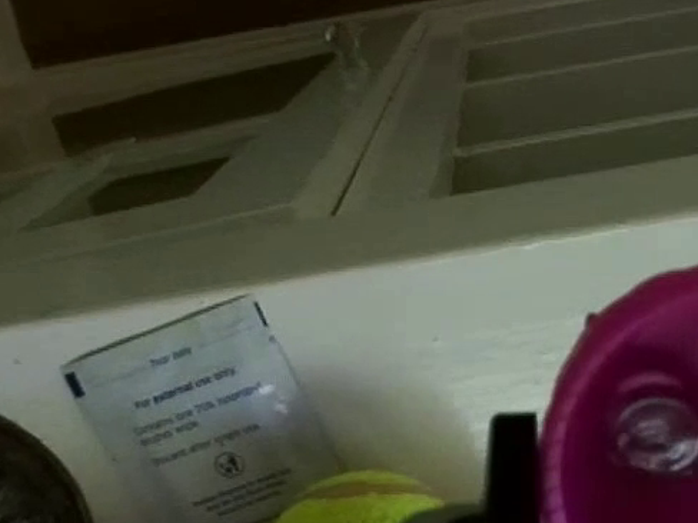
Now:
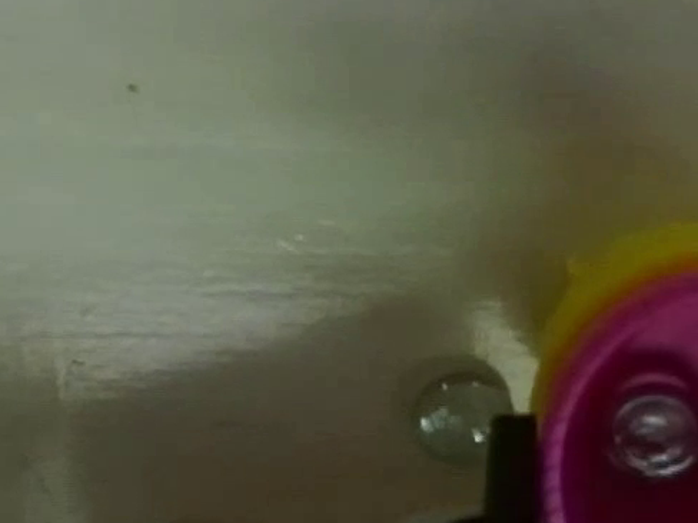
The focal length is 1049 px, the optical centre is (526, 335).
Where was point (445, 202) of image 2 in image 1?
out of view
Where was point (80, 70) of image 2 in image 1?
out of view
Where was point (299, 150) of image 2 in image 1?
out of view
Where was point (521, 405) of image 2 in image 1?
out of view
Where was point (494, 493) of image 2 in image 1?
on the gripper
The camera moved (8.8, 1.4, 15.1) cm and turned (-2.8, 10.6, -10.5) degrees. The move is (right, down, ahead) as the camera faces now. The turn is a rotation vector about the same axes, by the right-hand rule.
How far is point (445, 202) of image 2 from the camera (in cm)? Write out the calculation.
Same point in image 1: out of view, so can't triangulate
Depth by eye ≈ 18.5 cm
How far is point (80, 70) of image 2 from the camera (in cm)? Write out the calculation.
Same point in image 1: out of view, so can't triangulate
Depth by eye ≈ 16.7 cm
